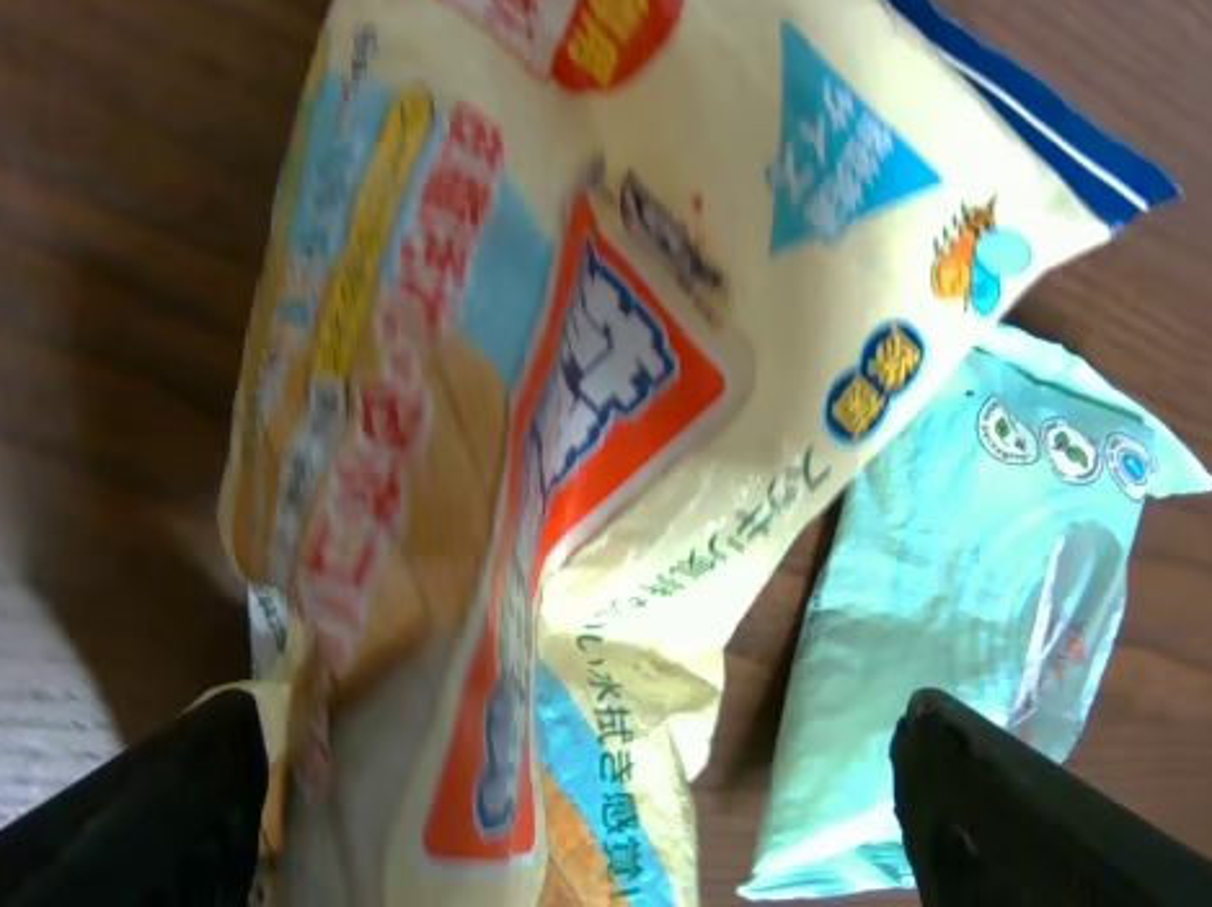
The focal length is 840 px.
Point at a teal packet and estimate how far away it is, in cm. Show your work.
Position in the image: (965, 605)
Opposite edges: (822, 578), (1084, 719)
Size in the image = sqrt((1084 - 822)**2 + (719 - 578)**2) = 298 px
Actual size ~ 6.1 cm
Depth = focal length * actual size / size in the image = 840 * 6.1 / 298 = 17.2 cm
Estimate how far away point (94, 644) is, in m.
0.125
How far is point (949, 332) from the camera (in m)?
0.129
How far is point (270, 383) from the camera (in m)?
0.098
